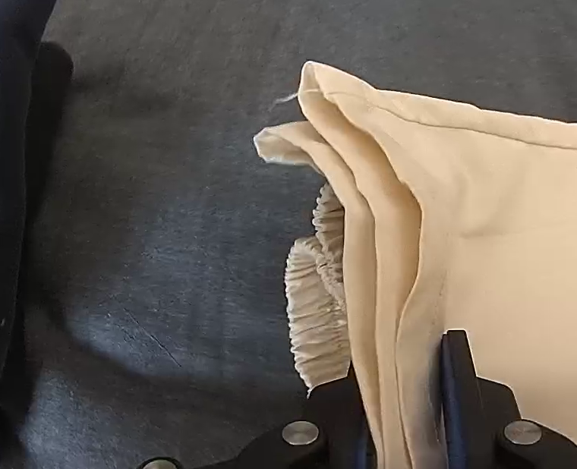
| extra depth of the surface at <482, 4> over the surface at <39, 179> (mm) | 102 |
| the surface at <560, 354> → the surface at <39, 179> length (mm) | 213 |
| the surface at <41, 457> camera depth (mm) | 137 |
| the surface at <518, 47> distance to camera (mm) | 267 |
| depth reading for the surface at <560, 354> (mm) | 124 |
| camera-to-surface at <88, 181> distance (mm) | 189 |
